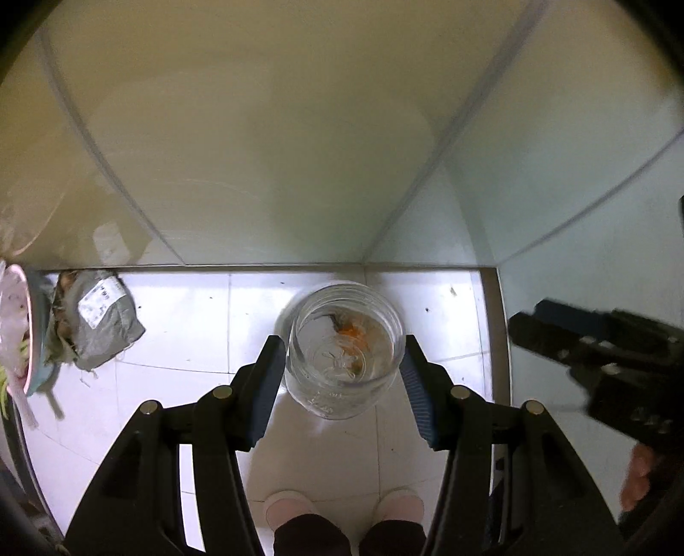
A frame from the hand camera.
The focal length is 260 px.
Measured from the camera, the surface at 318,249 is 437 millimetres away.
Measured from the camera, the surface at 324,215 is 332 millimetres away.
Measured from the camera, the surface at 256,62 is 122 millimetres away.
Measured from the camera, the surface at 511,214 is 335 millimetres away.
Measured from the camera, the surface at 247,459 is 371 millimetres away.
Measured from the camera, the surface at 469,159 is 228 millimetres away.
